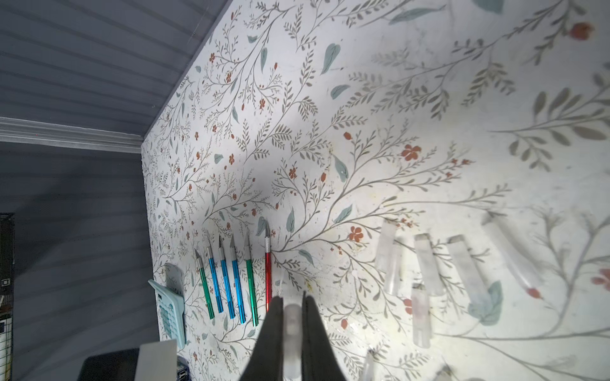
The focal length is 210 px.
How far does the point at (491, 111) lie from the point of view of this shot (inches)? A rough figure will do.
6
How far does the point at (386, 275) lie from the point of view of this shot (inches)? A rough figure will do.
8
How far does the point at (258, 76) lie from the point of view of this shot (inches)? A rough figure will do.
13
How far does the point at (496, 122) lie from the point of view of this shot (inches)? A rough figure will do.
6
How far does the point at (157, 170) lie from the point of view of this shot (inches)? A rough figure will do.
24
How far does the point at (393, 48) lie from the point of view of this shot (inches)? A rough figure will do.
8
